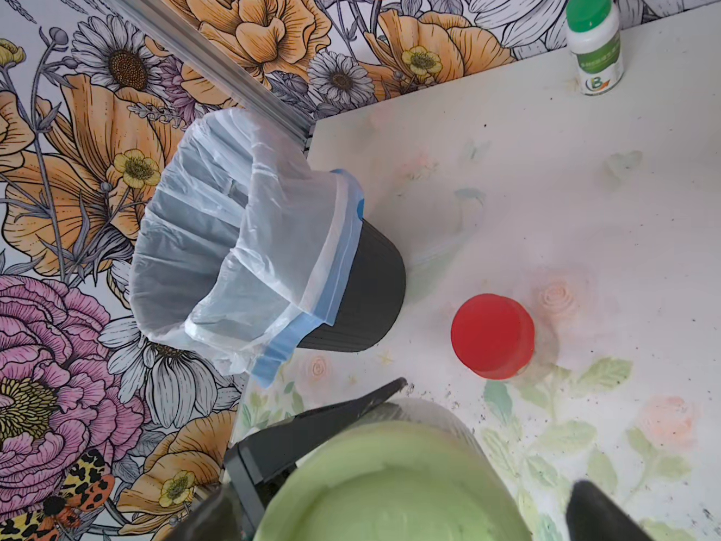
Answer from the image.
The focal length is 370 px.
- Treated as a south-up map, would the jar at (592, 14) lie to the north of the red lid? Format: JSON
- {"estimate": "no"}
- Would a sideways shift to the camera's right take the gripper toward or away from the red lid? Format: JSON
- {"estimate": "toward"}
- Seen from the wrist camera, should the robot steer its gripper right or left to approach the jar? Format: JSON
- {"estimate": "right"}
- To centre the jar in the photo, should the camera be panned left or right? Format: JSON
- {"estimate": "right"}
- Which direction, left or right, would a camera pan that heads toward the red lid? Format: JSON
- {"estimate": "right"}
